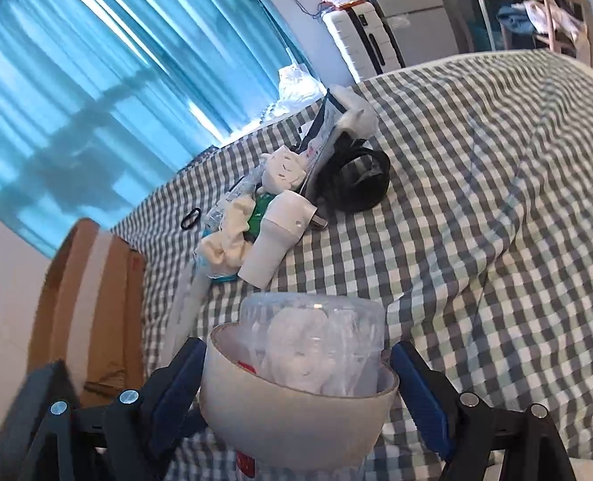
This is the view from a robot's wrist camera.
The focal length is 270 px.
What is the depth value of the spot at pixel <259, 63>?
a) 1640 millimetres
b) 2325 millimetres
a) 1640 millimetres

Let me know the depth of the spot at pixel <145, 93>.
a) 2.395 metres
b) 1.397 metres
b) 1.397 metres

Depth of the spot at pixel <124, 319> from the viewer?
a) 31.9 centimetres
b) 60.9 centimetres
a) 31.9 centimetres

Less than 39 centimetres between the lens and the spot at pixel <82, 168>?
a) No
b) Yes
a) No

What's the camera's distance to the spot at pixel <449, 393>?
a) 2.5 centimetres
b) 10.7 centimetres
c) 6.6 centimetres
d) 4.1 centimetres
c) 6.6 centimetres

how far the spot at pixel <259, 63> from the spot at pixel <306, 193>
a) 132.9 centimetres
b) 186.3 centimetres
b) 186.3 centimetres

